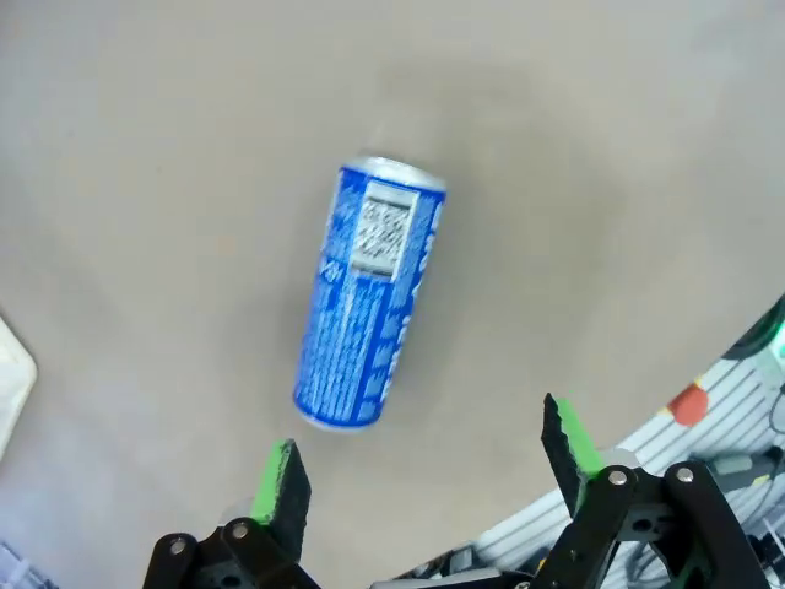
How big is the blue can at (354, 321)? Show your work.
Physical size ~ 13.8 cm
Opposite edges: (325, 426), (399, 162)
Size in pixels = sqrt((399 - 325)**2 + (426 - 162)**2) = 274 px
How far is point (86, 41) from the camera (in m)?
0.20
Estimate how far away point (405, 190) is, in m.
0.19
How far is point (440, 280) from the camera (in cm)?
25.3
